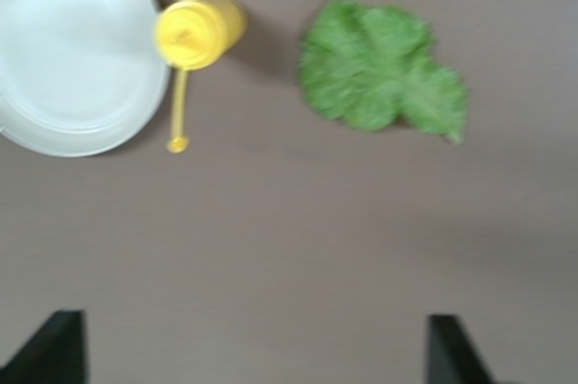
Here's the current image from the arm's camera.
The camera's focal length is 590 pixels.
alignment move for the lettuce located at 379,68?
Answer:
right by 8.5 cm and up by 6.0 cm
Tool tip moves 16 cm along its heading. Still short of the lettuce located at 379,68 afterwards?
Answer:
yes
